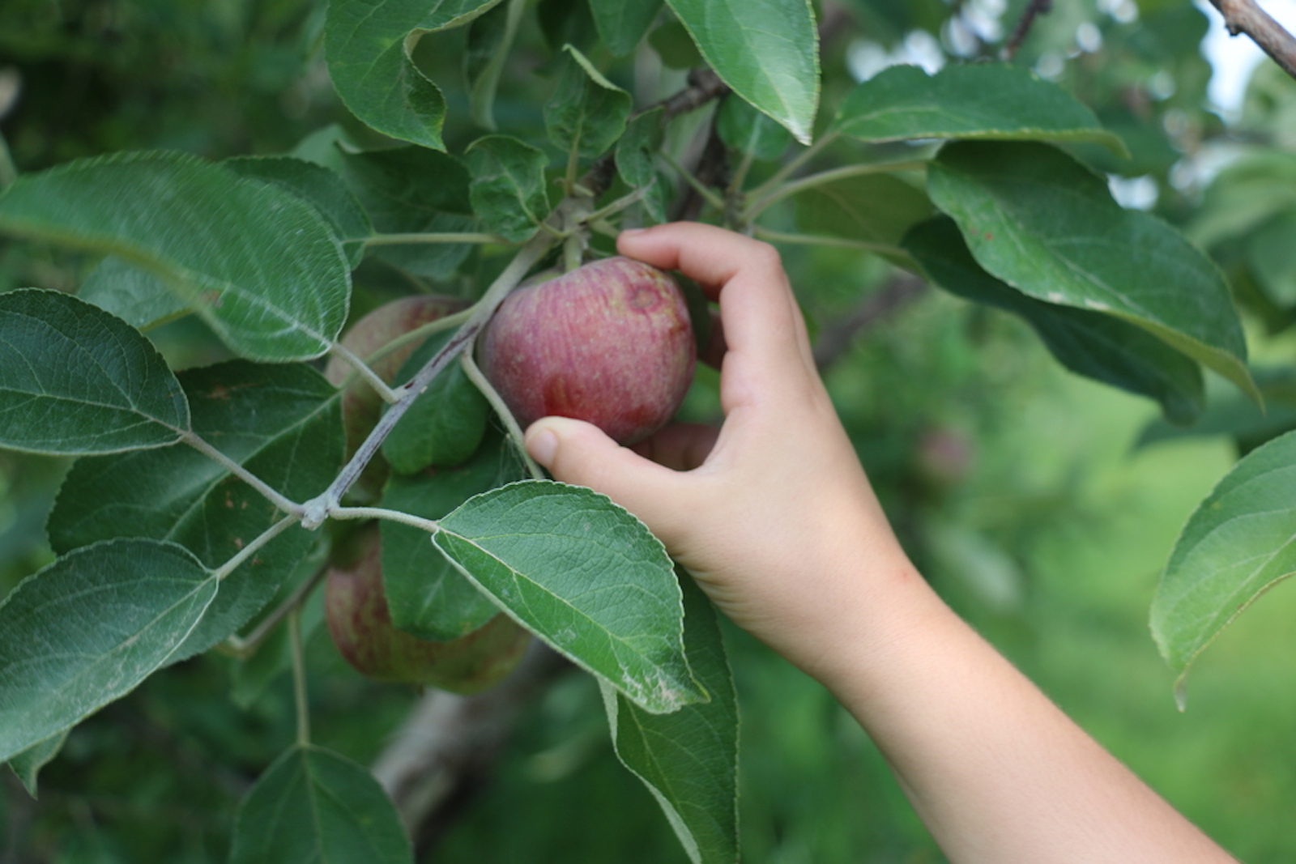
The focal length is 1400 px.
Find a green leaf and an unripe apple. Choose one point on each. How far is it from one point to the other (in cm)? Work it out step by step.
Green leaf: pixel (1088, 248), depth ≈ 39.3 cm
Unripe apple: pixel (593, 349), depth ≈ 35.9 cm
Offset across the image ≈ 14.1 cm
Depth offset = 39.3 - 35.9 = 3.4 cm
Distance = sqrt(offset across the image^2 + depth offset^2) = sqrt(14.1^2 + 3.4^2) = 14.5 cm
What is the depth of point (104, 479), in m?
0.360
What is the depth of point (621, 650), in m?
0.300
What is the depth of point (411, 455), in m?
0.374
